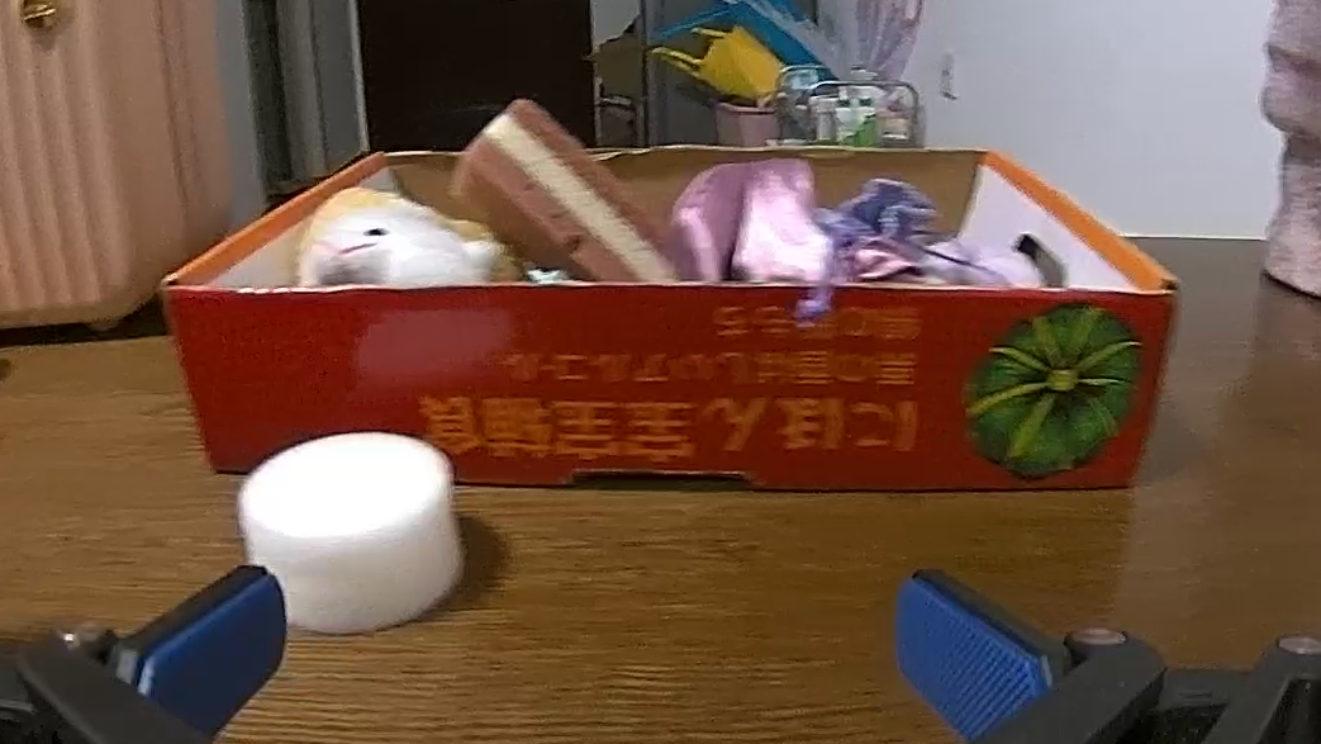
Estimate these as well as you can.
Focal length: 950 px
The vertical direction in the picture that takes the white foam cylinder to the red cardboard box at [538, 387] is up.
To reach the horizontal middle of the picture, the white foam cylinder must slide right.
